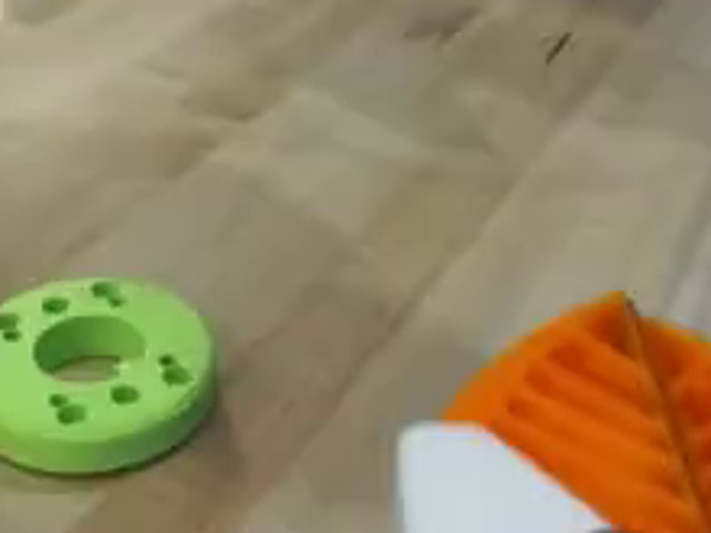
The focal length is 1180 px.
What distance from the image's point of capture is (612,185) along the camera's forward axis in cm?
56.0

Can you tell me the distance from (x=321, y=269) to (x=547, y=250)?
10.0 centimetres

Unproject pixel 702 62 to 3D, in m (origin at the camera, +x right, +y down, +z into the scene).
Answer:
(0.199, -0.116, 0.679)

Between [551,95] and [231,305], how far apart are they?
254 mm

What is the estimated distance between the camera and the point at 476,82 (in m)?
0.643

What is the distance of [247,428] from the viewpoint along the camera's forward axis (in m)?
0.410

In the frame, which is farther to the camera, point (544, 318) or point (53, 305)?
point (544, 318)

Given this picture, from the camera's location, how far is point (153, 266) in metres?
0.487

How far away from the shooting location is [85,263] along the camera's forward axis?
0.487 metres

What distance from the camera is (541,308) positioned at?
0.476 m

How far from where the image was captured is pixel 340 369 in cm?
43.9

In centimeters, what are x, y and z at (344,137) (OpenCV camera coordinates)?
(-0.6, -6.4, 58.4)

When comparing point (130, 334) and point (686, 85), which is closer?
point (130, 334)

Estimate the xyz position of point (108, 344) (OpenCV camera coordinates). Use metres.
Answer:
(-0.090, 0.028, 0.428)

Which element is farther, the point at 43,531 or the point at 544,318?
the point at 544,318

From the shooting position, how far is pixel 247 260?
0.493m

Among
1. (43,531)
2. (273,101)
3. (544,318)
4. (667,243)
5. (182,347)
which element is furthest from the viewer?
(273,101)

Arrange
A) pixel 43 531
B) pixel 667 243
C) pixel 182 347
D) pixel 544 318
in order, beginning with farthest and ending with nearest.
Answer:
1. pixel 667 243
2. pixel 544 318
3. pixel 182 347
4. pixel 43 531

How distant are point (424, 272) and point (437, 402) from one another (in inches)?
3.21

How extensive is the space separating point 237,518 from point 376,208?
0.640ft

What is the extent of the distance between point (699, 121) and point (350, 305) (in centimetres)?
25.3

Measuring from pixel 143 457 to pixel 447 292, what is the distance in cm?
15.4

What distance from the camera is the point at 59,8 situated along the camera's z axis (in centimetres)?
69.5
